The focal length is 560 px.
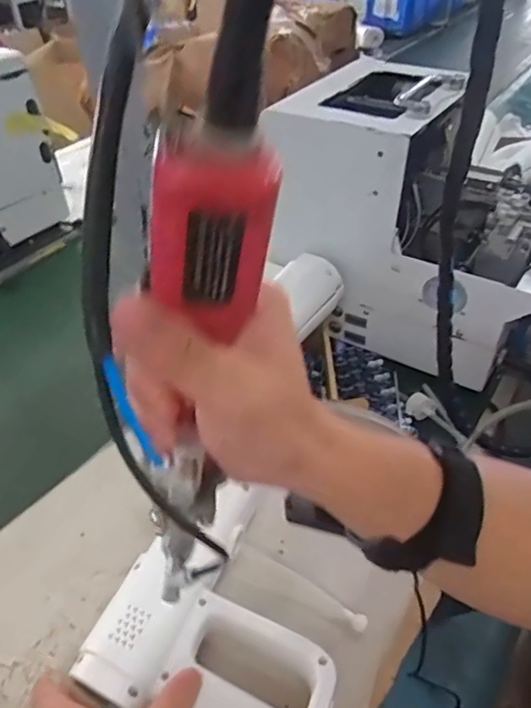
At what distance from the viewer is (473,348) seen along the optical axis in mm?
626

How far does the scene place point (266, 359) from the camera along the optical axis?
0.220m

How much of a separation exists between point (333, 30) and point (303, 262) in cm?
99.0

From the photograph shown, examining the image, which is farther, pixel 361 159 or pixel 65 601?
pixel 361 159

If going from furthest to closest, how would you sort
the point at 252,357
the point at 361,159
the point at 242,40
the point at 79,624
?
the point at 361,159 > the point at 79,624 > the point at 252,357 > the point at 242,40

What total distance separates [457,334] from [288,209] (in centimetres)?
23.5

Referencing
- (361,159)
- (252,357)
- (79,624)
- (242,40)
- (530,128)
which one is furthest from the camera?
(530,128)

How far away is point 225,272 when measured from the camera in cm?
19.2

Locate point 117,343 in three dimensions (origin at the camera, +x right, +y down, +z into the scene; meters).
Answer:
(-0.050, -0.004, 0.189)

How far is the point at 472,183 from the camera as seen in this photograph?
61.3 centimetres

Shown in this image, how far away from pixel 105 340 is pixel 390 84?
0.644 metres

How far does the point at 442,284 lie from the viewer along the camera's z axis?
1.404 feet

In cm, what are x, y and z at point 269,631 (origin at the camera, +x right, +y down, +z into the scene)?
(0.3, 20.6, 40.8)

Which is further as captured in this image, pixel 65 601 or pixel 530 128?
pixel 530 128

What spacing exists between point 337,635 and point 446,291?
29.0 centimetres

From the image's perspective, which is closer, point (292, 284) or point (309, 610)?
point (309, 610)

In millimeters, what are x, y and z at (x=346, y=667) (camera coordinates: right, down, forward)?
(64, 250, 440)

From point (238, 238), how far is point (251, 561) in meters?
0.369

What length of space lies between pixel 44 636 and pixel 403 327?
482 millimetres

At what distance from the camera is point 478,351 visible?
624 mm

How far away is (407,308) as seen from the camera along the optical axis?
2.102ft

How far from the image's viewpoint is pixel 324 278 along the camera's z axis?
0.632 meters

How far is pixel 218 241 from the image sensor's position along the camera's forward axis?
18.3 cm
